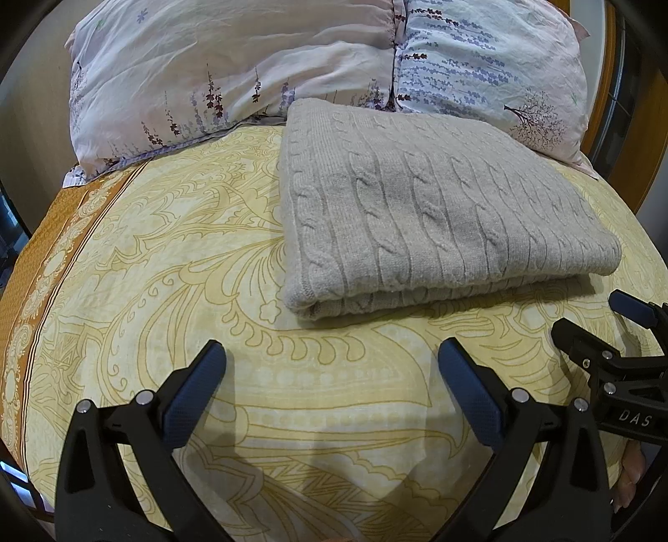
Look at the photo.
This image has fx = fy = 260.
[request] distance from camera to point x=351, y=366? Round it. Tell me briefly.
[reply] Roughly 0.10 m from the viewpoint.
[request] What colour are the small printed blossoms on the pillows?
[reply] They are mostly purple and blue, with some darker reddish ones.
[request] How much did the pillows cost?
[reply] The photo doesn't show what the pillows cost, so I can't tell.
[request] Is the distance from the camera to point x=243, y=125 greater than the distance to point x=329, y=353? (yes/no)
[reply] Yes.
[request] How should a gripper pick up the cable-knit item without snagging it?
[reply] Grip gently, avoid pulling the yarn
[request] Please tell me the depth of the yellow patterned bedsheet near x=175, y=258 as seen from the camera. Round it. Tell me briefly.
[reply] Looks like 0.14 m.
